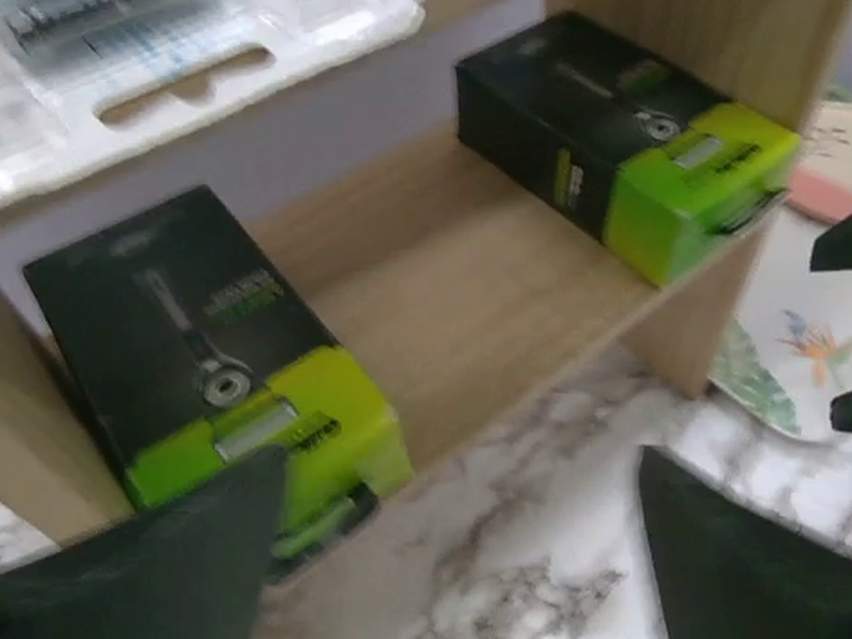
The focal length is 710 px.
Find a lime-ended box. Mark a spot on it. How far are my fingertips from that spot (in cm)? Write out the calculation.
Where the fingertips would meet: at (460, 462), depth ≈ 14.9 cm
Lime-ended box: at (659, 165), depth ≈ 37.1 cm
Forward = object depth − fingertip depth = 37.1 − 14.9 = 22.2 cm
Right of the fingertips ≈ 9.5 cm
Down from the fingertips ≈ -12.8 cm
Distance = √(forward² + right² + down²) = √(22.2² + 9.5² + (-12.8)²) = 27.3 cm
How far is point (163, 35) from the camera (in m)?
0.144
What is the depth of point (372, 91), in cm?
48.7
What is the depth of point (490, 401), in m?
0.349
